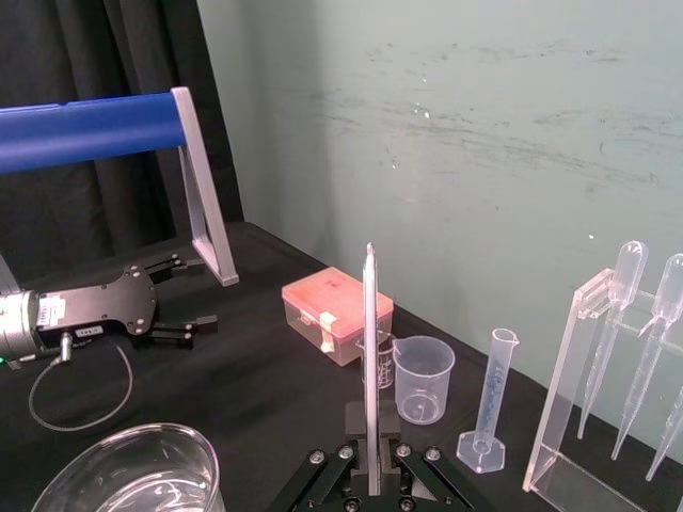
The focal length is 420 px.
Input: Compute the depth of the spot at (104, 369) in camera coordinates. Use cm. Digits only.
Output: 48.9
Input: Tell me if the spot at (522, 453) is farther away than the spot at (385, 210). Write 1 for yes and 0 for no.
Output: 0
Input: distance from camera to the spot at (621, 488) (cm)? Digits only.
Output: 33.4
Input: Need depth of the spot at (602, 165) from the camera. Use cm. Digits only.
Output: 55.9
